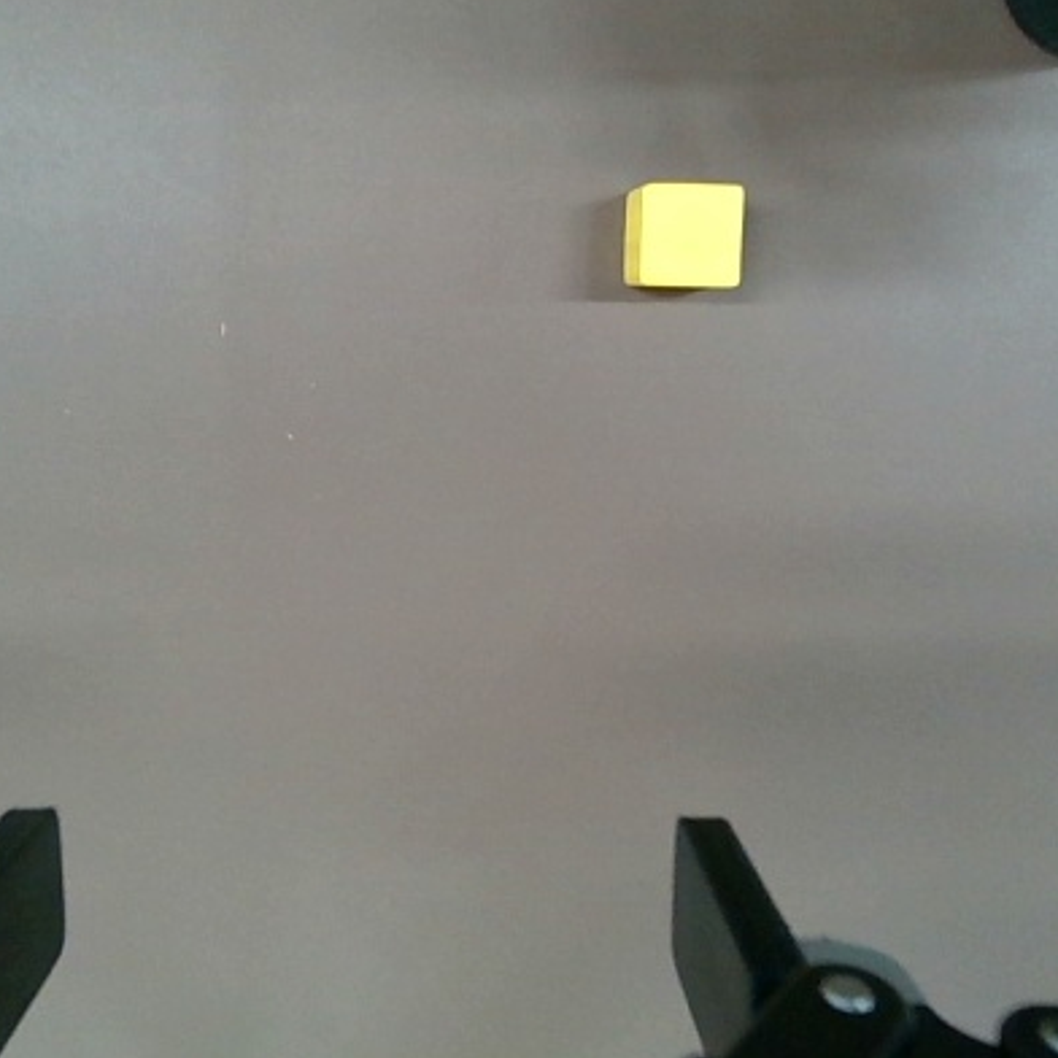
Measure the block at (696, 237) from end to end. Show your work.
Real size ~ 5.9 cm
Endpoints: (622, 237), (743, 237)
Apparent size = 743 - 622 = 121 px
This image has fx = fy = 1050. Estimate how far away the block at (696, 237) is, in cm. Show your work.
Depth = focal length * real size / apparent size = 1050 * 5.9 / 121 = 51.2 cm
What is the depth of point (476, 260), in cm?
55.9
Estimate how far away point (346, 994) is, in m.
0.629
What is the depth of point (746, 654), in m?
0.593
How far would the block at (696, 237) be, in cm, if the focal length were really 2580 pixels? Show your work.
Depth = focal length * real size / apparent size = 2580 * 5.9 / 121 = 125.8 cm
